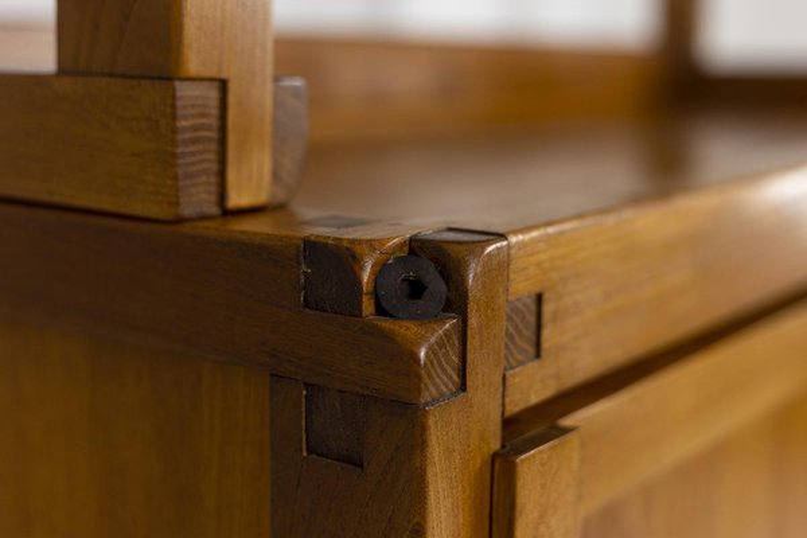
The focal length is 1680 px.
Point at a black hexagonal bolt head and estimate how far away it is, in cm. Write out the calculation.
Pixel: (410, 288)
Edges: (375, 280), (445, 297)
Size in pixels = sqrt((445 - 375)**2 + (297 - 280)**2) = 72 px
True size ~ 2.0 cm
Depth = focal length * true size / size in pixels = 1680 * 2.0 / 72 = 46.7 cm
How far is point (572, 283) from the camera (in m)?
0.53
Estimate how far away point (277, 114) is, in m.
0.54
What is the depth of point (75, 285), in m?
0.53
